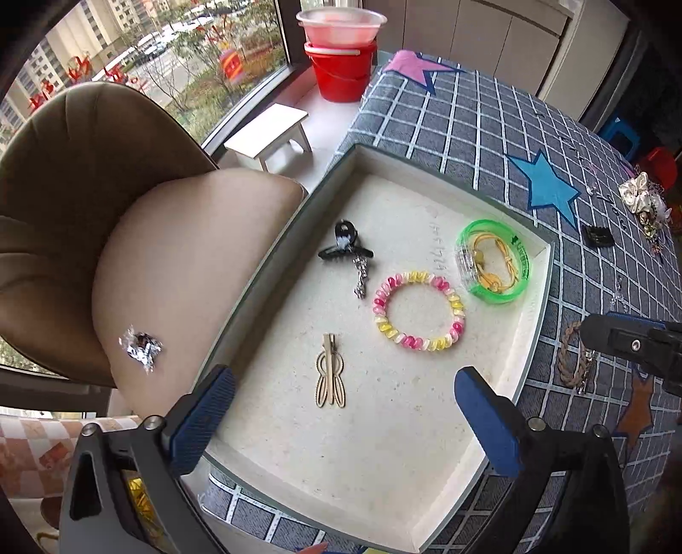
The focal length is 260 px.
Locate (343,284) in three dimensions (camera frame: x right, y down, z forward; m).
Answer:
(0.000, -0.006, 0.212)

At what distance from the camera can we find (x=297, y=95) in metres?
1.081

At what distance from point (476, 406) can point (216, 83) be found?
1.188 m

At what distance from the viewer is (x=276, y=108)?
2.711 feet

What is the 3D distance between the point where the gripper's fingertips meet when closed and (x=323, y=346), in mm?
70

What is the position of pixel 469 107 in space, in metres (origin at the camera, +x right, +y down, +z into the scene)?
(0.186, -0.273, 0.287)

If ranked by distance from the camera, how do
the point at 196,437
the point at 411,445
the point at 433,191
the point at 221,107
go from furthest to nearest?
the point at 221,107 → the point at 433,191 → the point at 411,445 → the point at 196,437

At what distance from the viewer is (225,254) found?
1.198ft

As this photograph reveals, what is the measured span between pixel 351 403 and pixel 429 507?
120 millimetres

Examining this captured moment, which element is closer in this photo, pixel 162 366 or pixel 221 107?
pixel 162 366

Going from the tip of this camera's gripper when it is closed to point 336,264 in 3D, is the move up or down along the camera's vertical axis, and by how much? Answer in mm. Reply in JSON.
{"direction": "up", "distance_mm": 57}

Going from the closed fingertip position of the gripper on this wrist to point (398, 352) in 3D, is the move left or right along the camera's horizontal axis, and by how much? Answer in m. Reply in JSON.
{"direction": "right", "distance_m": 0.042}

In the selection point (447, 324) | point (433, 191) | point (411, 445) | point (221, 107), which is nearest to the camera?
point (411, 445)

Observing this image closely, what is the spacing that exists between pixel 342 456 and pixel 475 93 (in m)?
0.519

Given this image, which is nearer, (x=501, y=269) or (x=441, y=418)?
(x=441, y=418)

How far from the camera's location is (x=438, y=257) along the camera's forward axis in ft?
0.705

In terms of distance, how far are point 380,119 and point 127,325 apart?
1.664 ft

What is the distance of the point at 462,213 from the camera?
227mm

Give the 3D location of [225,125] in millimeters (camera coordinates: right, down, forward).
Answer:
(-480, -676, 834)

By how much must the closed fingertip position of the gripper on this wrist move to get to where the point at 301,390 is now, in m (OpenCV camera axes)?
(-0.032, 0.041, 0.059)

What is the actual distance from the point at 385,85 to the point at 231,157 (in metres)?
0.779

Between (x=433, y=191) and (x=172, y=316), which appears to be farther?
(x=172, y=316)

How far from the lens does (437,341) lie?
0.184 m

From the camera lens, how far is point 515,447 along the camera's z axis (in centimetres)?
5.6

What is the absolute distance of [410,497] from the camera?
6.29 inches

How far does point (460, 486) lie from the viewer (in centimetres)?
14.4

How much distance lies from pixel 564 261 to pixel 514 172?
123 millimetres
